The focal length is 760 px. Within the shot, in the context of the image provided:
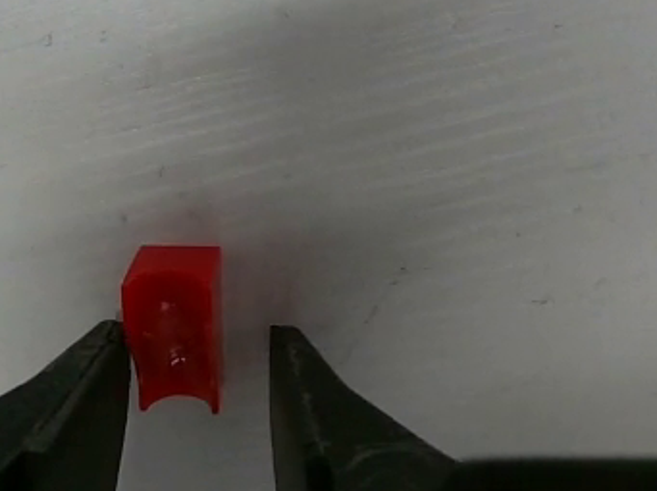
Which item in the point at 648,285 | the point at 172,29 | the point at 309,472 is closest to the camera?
the point at 309,472

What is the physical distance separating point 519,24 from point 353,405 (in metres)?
0.071

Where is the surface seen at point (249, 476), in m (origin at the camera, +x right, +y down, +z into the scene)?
(-0.017, 0.050, 0.161)

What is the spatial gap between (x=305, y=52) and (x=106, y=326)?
0.202 feet

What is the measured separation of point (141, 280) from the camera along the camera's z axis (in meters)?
0.129

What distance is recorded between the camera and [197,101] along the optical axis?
0.433ft

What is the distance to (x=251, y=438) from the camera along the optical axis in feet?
0.517

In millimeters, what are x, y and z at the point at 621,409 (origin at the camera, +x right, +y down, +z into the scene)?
(58, 33, 159)

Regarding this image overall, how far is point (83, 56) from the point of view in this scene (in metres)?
0.128

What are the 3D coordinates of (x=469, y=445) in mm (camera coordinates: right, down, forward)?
(29, 41, 160)

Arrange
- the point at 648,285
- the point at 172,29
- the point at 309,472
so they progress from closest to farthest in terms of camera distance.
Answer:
the point at 309,472
the point at 172,29
the point at 648,285

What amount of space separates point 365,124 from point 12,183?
0.066 metres

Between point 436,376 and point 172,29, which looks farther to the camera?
point 436,376

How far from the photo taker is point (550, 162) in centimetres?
13.9

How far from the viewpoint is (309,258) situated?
0.472 feet

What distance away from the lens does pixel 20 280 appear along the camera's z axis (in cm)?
14.2

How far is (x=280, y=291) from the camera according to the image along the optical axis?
0.146 meters

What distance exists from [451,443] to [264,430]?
0.039m

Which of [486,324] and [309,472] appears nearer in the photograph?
[309,472]

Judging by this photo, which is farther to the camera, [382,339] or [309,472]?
[382,339]

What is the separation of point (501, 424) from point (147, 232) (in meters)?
0.081

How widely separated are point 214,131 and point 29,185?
37 mm

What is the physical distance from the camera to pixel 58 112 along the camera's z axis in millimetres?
131
